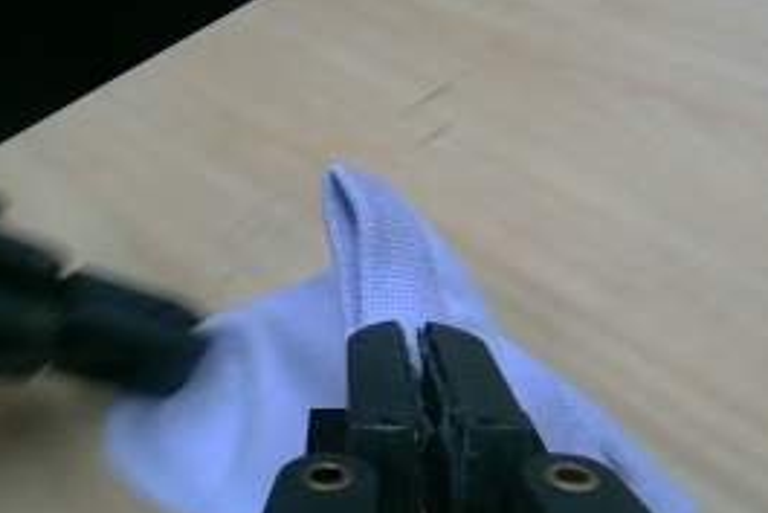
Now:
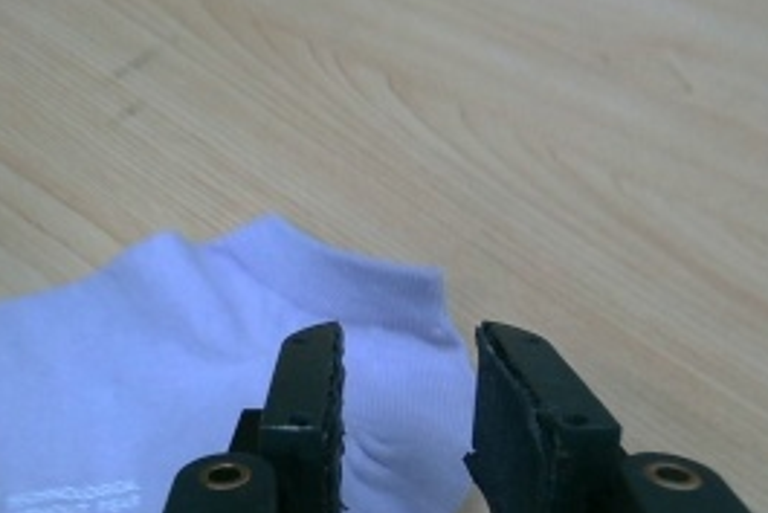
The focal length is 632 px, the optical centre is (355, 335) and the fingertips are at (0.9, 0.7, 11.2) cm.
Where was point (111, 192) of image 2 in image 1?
[426, 204]
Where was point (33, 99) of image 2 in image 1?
[346, 126]
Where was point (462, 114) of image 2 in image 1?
[763, 140]
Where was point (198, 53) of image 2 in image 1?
[490, 88]
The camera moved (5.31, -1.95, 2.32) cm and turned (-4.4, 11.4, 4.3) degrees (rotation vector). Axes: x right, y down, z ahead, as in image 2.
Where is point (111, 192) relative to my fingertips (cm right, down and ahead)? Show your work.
Same point in image 1: (426, 204)
Lens distortion: small
Corrected for the turn = (426, 204) rotated by (4.4, -11.4, -4.3) degrees = (288, 152)
Parallax in x = 288 - 111 = 177 px
Pixels from centre = 288 - 355 = -67 px
Depth = (focal length * move right - pixels from centre * move ahead) / parallax = (632 * 5.31 - (-67) * 2.32) / 177 = (3355.92 - (-155.44)) / 177 = 3511.36 / 177 = 19.8 cm
Right of the camera = (x - centre x) * depth / focal length = (111 - 355) * 19.8 / 632 = -7.6 cm
Down from the camera = (y - centre y) * depth / focal length = (192 - 335) * 19.8 / 632 = -4.5 cm
Offset = (right, down, depth) - fingertips = (-7.6, -4.5, 19.8) - (0.9, 0.7, 11.2) = (-8.5, -5.2, 8.6) cm
Between the fingers? no
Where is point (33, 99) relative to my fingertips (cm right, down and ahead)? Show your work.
Same point in image 1: (346, 126)
Lens distortion: small
Corrected for the turn = (346, 126) rotated by (4.4, -11.4, -4.3) degrees = (197, 70)
Parallax in x = 197 - 33 = 164 px
Pixels from centre = 197 - 355 = -158 px
Depth = (focal length * move right - pixels from centre * move ahead) / parallax = (632 * 5.31 - (-158) * 2.32) / 164 = (3355.92 - (-366.56)) / 164 = 3722.48 / 164 = 22.7 cm
Right of the camera = (x - centre x) * depth / focal length = (33 - 355) * 22.7 / 632 = -11.6 cm
Down from the camera = (y - centre y) * depth / focal length = (99 - 335) * 22.7 / 632 = -8.5 cm
Offset = (right, down, depth) - fingertips = (-11.6, -8.5, 22.7) - (0.9, 0.7, 11.2) = (-12.5, -9.2, 11.5) cm
Between the fingers? no
